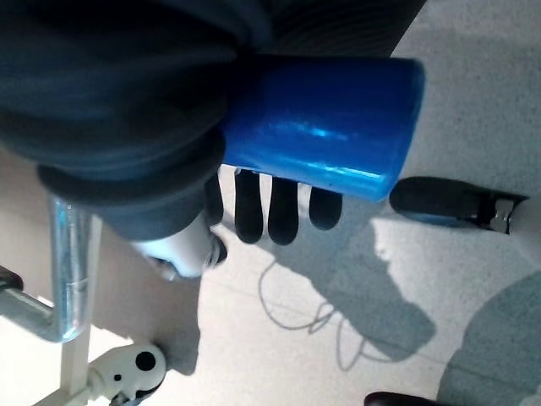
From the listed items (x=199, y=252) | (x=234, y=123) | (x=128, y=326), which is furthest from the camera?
(x=128, y=326)

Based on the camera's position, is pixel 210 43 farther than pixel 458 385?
No

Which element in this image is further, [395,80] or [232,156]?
[232,156]

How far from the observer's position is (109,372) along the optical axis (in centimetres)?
50.5

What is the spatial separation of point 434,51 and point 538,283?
1.239ft

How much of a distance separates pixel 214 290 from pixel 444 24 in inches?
22.38

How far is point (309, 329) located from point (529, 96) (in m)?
0.485

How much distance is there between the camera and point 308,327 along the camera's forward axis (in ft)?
1.604

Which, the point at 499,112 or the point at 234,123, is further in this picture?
the point at 499,112

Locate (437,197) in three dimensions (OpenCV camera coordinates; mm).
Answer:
(271, -28, 404)

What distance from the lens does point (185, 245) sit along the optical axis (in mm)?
99

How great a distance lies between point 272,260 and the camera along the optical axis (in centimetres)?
49.6

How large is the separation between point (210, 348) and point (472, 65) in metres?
0.651

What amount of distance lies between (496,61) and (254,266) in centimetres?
48.0

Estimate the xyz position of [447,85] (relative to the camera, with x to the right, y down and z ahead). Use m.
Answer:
(0.279, -0.193, 0.392)

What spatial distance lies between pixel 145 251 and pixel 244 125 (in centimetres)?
5.9

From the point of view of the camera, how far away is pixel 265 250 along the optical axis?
0.497m

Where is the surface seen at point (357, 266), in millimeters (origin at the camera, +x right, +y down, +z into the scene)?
(173, 86, 461)

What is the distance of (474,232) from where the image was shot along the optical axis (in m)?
0.414

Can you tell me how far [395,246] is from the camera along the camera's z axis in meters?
0.445

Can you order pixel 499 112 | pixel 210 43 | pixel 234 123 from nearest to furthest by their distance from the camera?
pixel 210 43 < pixel 234 123 < pixel 499 112

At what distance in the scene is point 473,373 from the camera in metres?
0.425

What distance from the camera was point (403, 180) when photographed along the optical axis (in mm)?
430
